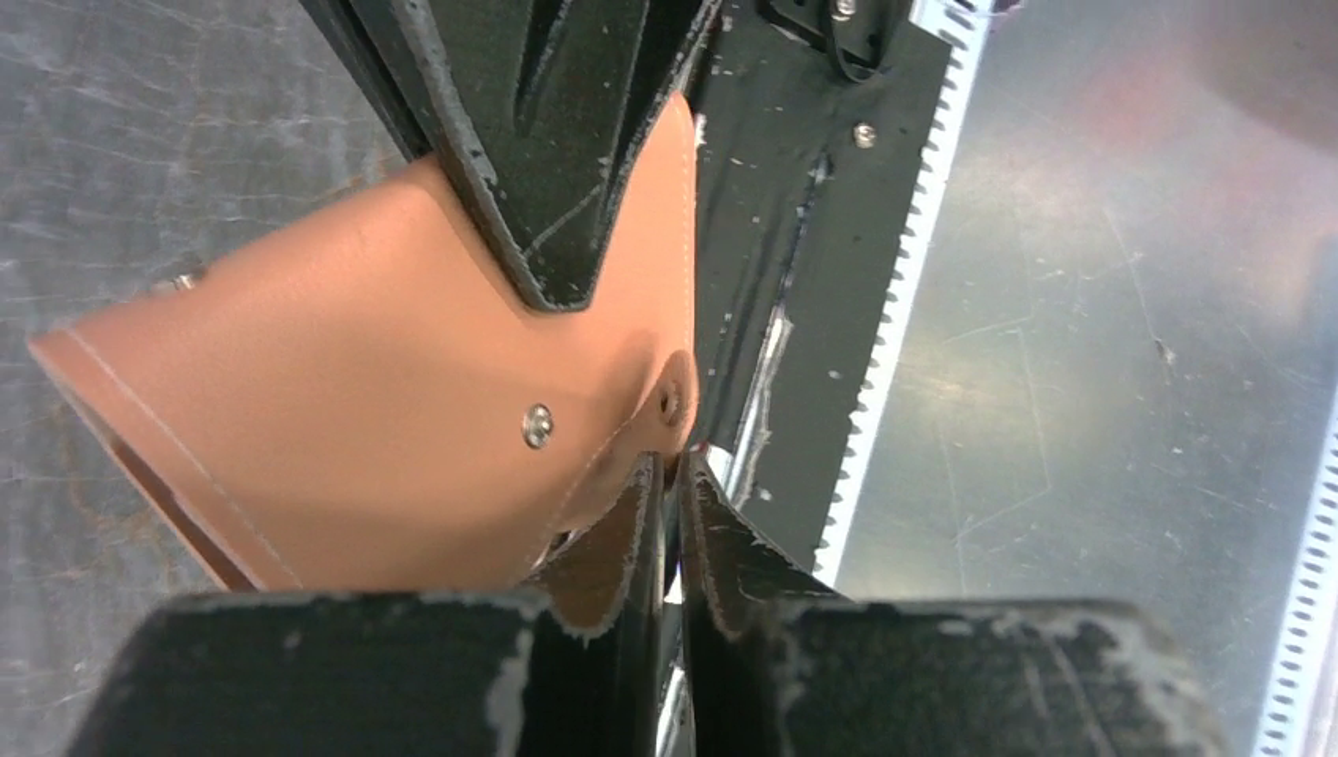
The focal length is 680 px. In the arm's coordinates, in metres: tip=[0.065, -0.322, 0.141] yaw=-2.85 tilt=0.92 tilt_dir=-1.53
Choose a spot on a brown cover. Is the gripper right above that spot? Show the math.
Brown cover: pixel (303, 395)
Going straight down, the gripper lands at: (571, 427)
Gap right in the image ≈ -0.065 m
Gap up in the image ≈ 0.017 m
Image right, in the arm's axes = (cos(yaw), sin(yaw)) = (cos(-2.85), sin(-2.85)) = (-0.958, -0.287)
Image up, in the arm's axes = (-sin(yaw), cos(yaw)) = (0.287, -0.958)
Move = gap right × image right + gap up × image up = -0.065 × (-0.958, -0.287) + 0.017 × (0.287, -0.958) = (0.067, 0.002) m
Goal = tip + move = (0.065, -0.322) + (0.067, 0.002) = (0.132, -0.320) m
Distance to move = √(0.067² + 0.002²) = 0.067 m
Lined up (within 0.02 m)? 0.067 ≥ 0.02, so no
